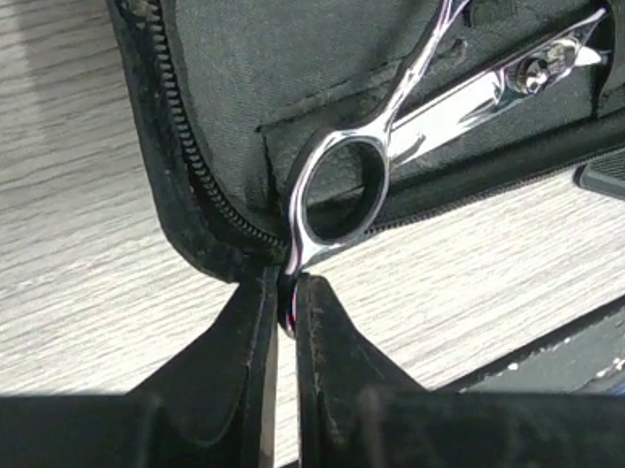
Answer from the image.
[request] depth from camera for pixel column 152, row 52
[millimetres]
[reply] 125
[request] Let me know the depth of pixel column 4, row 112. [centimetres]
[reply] 14.2
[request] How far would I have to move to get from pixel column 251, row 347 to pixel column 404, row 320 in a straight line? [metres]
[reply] 0.157
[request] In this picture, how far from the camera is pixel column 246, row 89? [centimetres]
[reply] 14.0
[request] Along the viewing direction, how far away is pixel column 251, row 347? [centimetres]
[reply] 9.9
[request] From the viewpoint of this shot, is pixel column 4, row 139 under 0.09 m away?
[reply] No.
